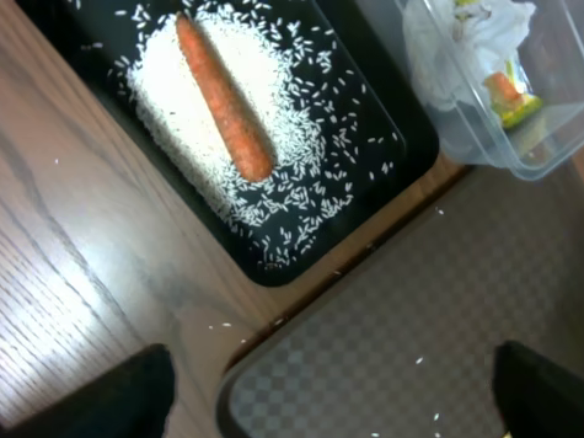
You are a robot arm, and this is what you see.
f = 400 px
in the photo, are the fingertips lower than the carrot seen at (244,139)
yes
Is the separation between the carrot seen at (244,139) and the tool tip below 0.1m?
no
